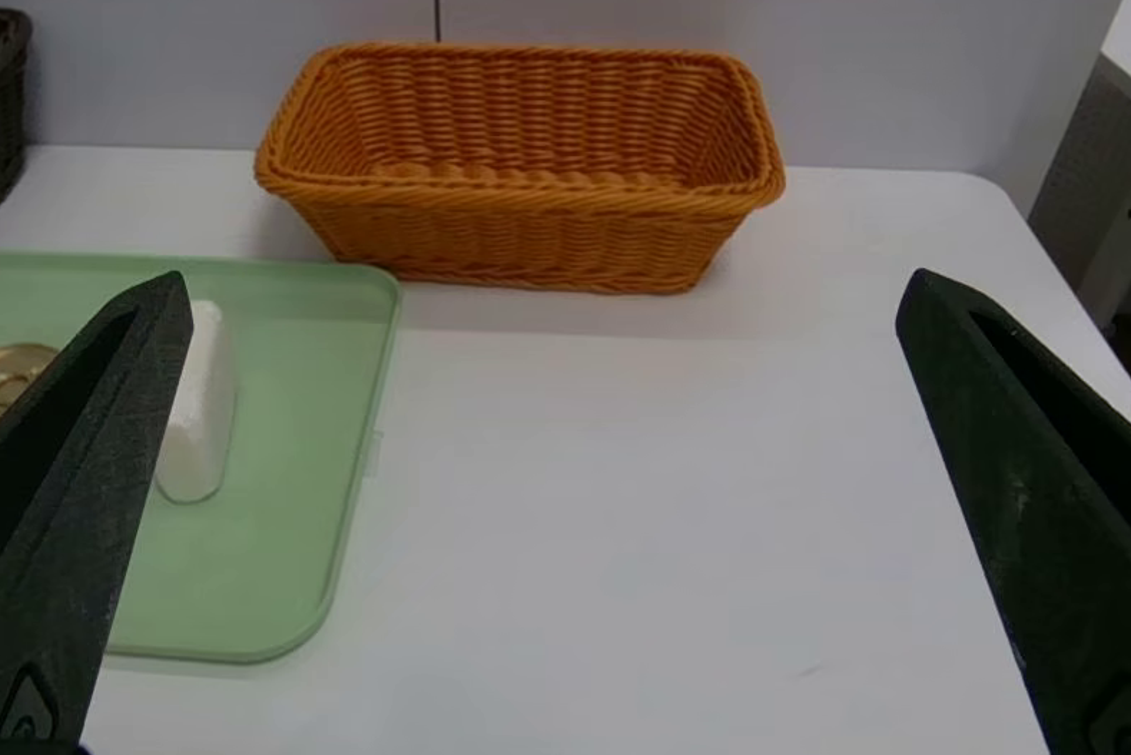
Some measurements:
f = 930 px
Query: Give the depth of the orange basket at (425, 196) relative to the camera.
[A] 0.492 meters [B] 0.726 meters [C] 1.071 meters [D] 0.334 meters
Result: A
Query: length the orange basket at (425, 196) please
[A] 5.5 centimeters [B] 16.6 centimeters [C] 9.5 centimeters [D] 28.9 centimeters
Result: D
